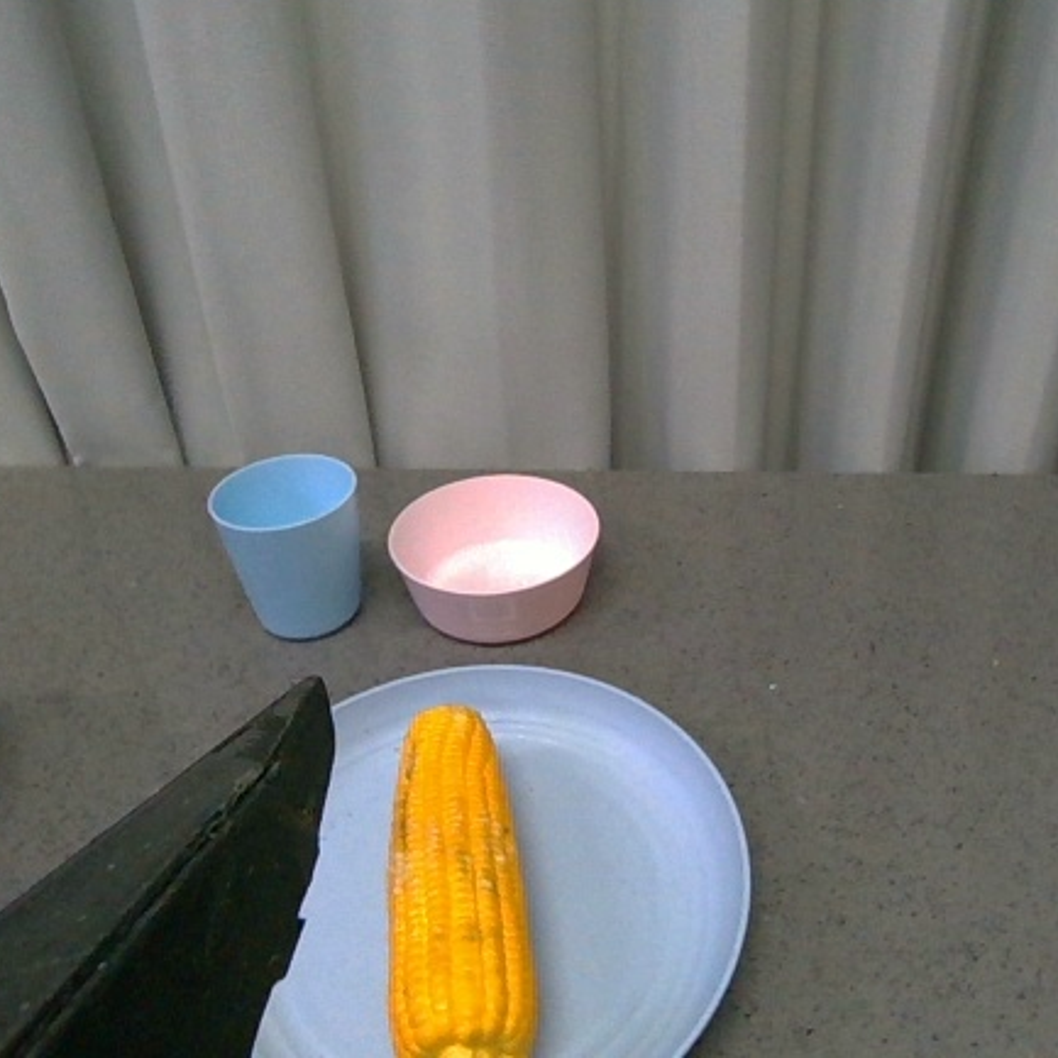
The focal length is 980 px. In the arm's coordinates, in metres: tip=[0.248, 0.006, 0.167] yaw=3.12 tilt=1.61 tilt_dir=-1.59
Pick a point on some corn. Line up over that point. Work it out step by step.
Corn: pixel (463, 966)
Where the gripper would land: below the image
Error right in the image ≈ -0.072 m
Error up in the image ≈ 0.129 m
Image right, in the arm's axes = (cos(yaw), sin(yaw)) = (cos(3.12), sin(3.12)) = (-1.000, 0.022)
Image up, in the arm's axes = (-sin(yaw), cos(yaw)) = (-0.022, -1.000)
Move = error right · image right + error up · image up = -0.072 · (-1.000, 0.022) + 0.129 · (-0.022, -1.000) = (0.069, -0.131) m
New position = tip + move = (0.248, 0.006) + (0.069, -0.131) = (0.317, -0.125) m
Distance to move = √(0.069² + (-0.131)²) = 0.148 m
Lined up before moving (within 0.02 m)? 0.148 ≥ 0.02, so no
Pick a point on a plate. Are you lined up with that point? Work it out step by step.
Plate: pixel (624, 812)
Where the gripper would land: below the image
Error right in the image ≈ -0.021 m
Error up in the image ≈ 0.234 m
Image right, in the arm's axes = (cos(yaw), sin(yaw)) = (cos(3.12), sin(3.12)) = (-1.000, 0.022)
Image up, in the arm's axes = (-sin(yaw), cos(yaw)) = (-0.022, -1.000)
Move = error right · image right + error up · image up = -0.021 · (-1.000, 0.022) + 0.234 · (-0.022, -1.000) = (0.016, -0.234) m
New position = tip + move = (0.248, 0.006) + (0.016, -0.234) = (0.264, -0.228) m
Distance to move = √(0.016² + (-0.234)²) = 0.235 m
Lined up (within 0.02 m)? 0.235 ≥ 0.02, so no
